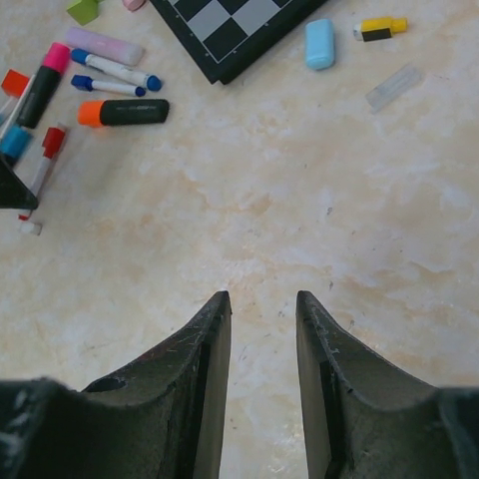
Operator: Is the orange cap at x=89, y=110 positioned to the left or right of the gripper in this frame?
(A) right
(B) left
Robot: B
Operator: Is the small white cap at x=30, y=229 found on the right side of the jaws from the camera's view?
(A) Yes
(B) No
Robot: B
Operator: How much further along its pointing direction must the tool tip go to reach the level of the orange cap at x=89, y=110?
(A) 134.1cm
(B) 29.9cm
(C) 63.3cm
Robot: B
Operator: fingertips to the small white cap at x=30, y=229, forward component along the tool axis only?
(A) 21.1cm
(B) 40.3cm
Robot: A
